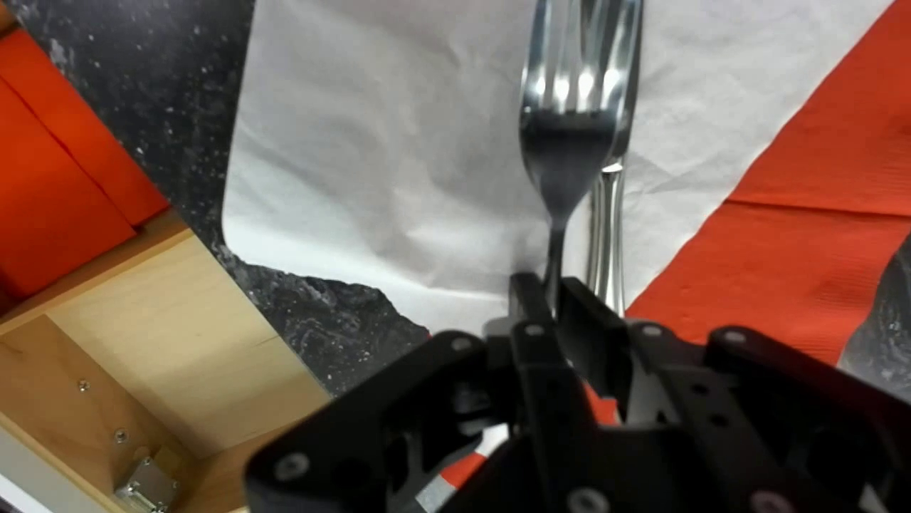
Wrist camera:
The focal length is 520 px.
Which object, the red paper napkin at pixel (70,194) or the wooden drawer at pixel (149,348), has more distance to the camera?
The wooden drawer is deeper.

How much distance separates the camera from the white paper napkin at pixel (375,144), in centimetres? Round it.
18 cm, roughly.

